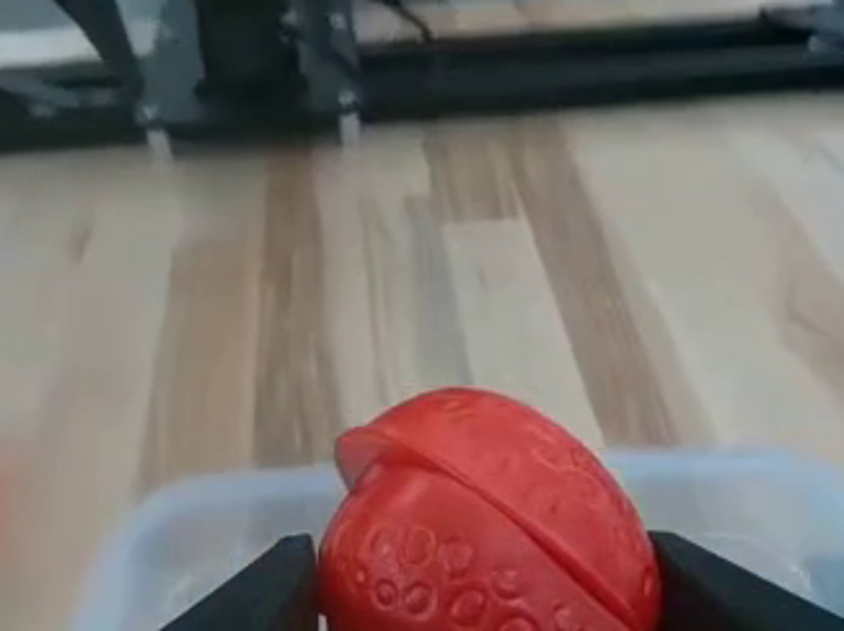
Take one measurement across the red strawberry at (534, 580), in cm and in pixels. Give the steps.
Physical size ~ 3.8 cm
Endpoints: (327, 622), (657, 556)
Apparent size = sqrt((657 - 327)**2 + (622 - 556)**2) = 337 px
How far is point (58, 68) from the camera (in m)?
0.512
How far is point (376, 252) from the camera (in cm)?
40.5
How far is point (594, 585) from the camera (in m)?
0.087
